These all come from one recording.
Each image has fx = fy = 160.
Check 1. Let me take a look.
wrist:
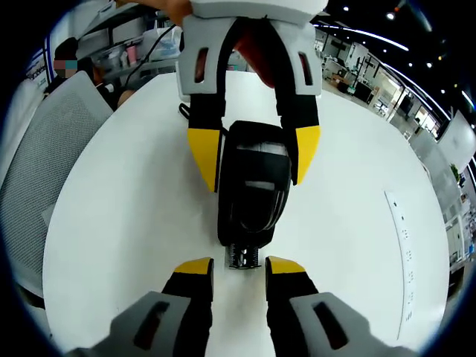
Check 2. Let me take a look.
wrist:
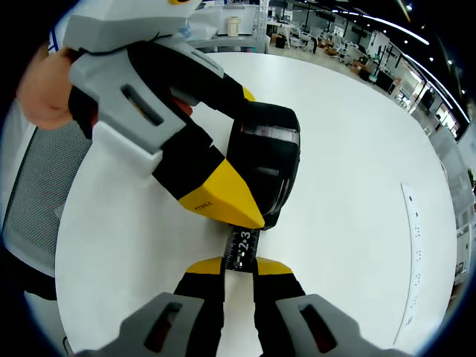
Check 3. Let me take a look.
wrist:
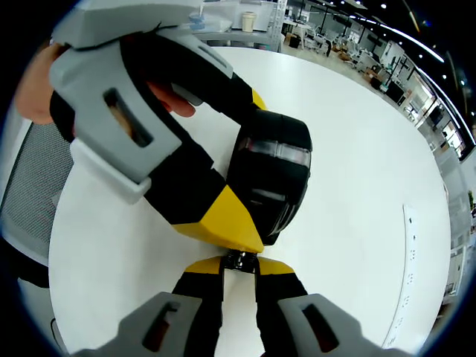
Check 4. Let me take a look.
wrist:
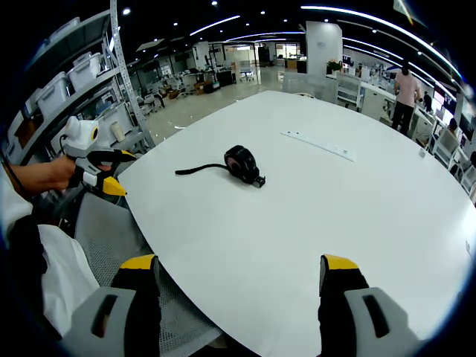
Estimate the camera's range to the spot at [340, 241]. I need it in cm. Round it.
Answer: 27cm
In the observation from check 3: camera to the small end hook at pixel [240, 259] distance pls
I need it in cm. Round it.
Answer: 11cm
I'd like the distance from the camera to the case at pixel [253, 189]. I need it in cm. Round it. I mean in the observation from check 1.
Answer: 9cm
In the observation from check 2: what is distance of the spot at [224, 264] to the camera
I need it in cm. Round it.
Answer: 10cm
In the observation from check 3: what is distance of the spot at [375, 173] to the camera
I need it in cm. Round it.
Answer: 18cm
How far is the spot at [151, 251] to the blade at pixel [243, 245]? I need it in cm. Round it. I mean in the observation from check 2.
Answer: 9cm
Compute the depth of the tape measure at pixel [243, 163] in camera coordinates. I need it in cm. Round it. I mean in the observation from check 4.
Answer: 37cm
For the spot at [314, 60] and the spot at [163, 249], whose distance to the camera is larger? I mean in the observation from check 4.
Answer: the spot at [314, 60]
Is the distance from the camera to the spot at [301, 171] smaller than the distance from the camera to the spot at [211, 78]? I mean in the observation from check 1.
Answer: no
